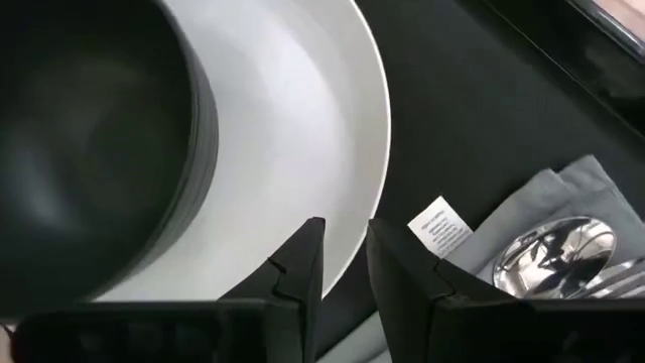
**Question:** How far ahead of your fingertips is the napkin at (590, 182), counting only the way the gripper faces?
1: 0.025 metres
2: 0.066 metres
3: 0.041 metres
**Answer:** 2

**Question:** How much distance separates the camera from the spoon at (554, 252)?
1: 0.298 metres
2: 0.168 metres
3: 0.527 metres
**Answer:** 2

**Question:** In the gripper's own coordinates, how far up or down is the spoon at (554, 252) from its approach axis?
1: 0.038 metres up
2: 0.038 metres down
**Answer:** 2

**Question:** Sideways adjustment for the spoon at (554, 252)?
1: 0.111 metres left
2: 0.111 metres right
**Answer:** 2

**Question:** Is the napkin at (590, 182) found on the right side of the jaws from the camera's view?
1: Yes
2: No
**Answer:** 1

